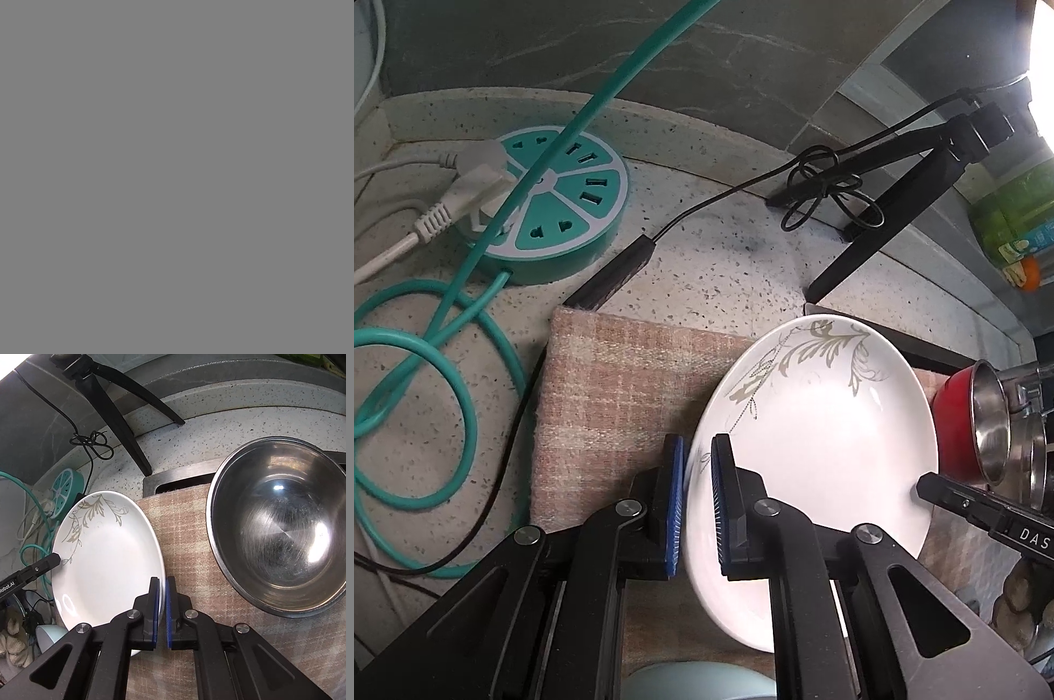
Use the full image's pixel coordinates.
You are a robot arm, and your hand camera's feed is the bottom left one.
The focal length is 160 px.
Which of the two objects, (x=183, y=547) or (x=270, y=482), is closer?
(x=270, y=482)

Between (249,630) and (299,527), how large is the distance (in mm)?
94

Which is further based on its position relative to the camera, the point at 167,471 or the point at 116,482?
the point at 116,482

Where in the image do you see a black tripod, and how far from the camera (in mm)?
[113,407], 136 mm

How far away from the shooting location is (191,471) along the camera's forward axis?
19.9cm

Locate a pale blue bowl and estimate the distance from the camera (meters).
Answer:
[49,636], 0.125 meters

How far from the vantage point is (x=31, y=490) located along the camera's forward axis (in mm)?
355

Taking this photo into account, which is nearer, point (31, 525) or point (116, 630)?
point (116, 630)

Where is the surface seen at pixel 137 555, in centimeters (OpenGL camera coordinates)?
(-3.4, -2.7, -15.7)

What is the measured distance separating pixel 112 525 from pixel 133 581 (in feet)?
0.22

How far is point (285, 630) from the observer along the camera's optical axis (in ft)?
0.31

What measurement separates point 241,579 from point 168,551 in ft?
0.28

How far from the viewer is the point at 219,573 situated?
0.13m

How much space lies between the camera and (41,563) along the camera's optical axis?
0.15 meters

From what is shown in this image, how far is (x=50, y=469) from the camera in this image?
0.31 meters

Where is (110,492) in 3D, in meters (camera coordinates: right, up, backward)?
(-0.063, 0.036, -0.156)

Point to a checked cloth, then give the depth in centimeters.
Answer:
(215, 600), 12.8 centimeters

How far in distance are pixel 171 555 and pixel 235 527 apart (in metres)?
0.07

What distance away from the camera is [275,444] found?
0.09 metres

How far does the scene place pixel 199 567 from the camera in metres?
0.14

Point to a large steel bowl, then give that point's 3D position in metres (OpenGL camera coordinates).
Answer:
(286, 540), at (0.091, -0.009, -0.108)
